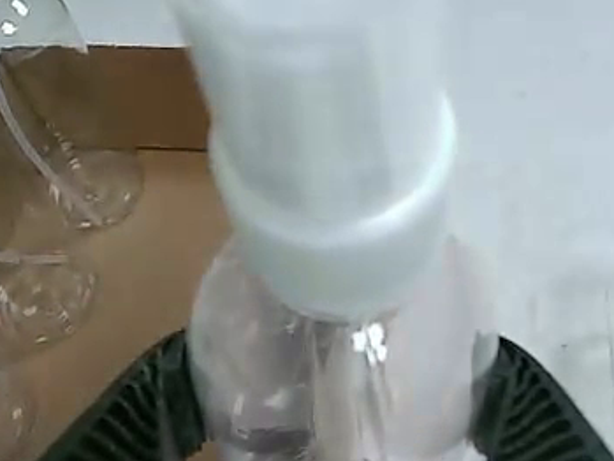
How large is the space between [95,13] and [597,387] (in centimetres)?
30.3

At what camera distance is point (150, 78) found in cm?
32.0

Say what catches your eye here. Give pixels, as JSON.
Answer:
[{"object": "upright spray-topped bottle", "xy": [296, 335]}]

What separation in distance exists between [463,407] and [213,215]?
217 millimetres

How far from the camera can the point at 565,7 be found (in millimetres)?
364

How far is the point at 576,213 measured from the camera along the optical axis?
0.956 ft

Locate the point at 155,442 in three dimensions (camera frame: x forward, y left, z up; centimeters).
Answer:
(10.7, 2.0, -2.8)

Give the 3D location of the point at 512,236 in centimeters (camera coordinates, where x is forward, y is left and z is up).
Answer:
(28.9, -7.6, -0.2)

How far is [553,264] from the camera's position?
279 mm

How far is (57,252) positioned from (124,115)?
0.210 ft

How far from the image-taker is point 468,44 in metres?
0.359

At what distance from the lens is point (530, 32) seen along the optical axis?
1.177 feet

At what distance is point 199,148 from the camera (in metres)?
0.346

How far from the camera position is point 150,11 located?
40.6 cm

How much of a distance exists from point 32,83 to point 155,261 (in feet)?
0.262
